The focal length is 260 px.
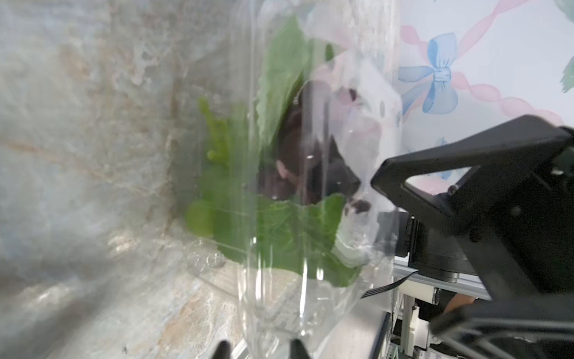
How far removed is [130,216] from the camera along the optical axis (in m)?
0.10

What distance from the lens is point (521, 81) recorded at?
0.53 metres

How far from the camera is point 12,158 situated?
7.3 cm

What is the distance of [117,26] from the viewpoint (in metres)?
0.10

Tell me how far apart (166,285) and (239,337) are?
0.268 ft

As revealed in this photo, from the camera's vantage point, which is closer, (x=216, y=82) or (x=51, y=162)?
(x=51, y=162)

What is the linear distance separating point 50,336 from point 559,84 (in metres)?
0.72

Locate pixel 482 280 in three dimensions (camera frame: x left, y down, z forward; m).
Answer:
(-0.106, 0.052, 0.149)

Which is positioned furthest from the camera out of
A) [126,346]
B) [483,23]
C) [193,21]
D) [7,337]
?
[483,23]

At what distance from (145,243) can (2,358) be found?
5.5 cm

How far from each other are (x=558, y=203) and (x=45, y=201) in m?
0.19

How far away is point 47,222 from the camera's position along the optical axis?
0.08 m

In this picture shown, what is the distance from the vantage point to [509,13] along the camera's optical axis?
0.52 metres

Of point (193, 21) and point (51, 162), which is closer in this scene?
point (51, 162)

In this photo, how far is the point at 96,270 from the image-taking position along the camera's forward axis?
0.09 m

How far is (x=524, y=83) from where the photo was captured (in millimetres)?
531

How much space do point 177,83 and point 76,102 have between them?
1.78 inches

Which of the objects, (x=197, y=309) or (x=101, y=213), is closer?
(x=101, y=213)

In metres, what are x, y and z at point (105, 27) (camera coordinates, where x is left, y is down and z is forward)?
(0.068, -0.053, 0.095)

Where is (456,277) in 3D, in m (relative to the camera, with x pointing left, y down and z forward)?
(-0.207, 0.115, 0.335)

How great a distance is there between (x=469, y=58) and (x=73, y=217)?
0.67 metres

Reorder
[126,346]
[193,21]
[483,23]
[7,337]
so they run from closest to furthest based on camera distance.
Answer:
1. [7,337]
2. [126,346]
3. [193,21]
4. [483,23]

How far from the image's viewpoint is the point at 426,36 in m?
0.58
